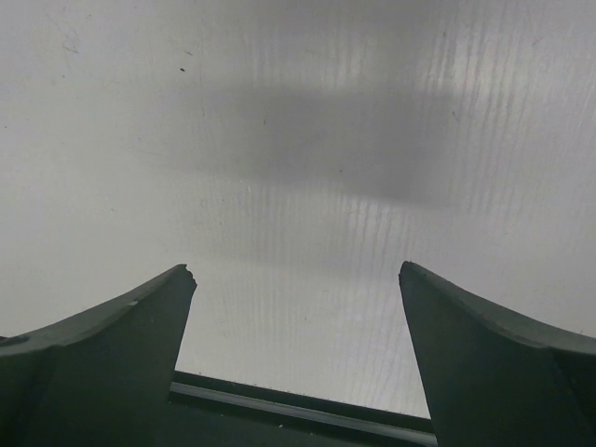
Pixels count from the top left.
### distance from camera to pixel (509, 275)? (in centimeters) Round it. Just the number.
19

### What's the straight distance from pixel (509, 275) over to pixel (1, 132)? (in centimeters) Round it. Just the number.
31

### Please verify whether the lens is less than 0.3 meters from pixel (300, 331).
Yes

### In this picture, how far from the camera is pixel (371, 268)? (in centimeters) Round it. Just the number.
21

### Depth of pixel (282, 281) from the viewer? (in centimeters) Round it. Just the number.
22

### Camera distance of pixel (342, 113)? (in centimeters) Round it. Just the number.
17

